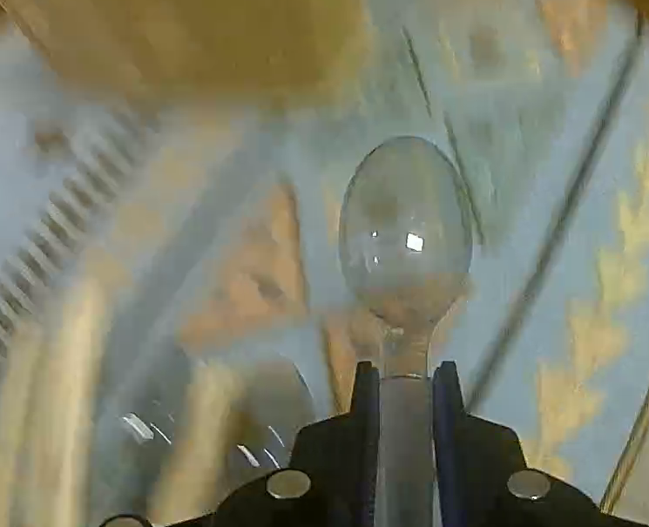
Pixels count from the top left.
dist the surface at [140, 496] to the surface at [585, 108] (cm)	26
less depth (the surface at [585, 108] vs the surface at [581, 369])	surface at [581, 369]
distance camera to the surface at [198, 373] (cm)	21
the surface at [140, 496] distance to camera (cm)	19
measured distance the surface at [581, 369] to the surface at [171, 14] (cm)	22
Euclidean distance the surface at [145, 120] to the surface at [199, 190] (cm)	6
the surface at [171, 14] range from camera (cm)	21
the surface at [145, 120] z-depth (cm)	27
